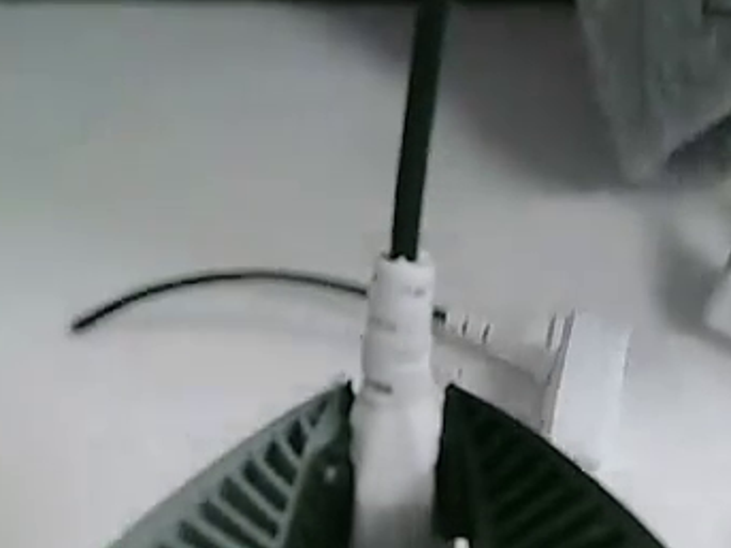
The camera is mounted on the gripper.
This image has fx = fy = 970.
the camera and pixel (382,173) less than 700 mm apart?
=> Yes.
distance from camera to the table at (5,148)? [millimetres]
=> Roughly 327 mm.
How far does pixel (163,150) lie from the point of view of this shot? [millimetres]
=> Roughly 328 mm.
